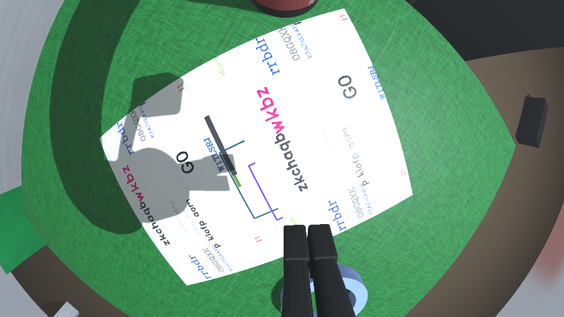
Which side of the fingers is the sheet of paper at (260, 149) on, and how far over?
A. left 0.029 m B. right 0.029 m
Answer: A
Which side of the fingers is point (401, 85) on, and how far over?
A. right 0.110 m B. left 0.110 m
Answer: A
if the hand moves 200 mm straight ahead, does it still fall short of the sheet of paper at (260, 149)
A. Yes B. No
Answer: B
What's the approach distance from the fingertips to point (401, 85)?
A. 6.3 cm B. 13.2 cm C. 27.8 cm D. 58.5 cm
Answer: B
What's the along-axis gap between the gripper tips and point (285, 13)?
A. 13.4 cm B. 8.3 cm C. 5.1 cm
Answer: A
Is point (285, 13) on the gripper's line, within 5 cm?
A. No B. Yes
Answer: A
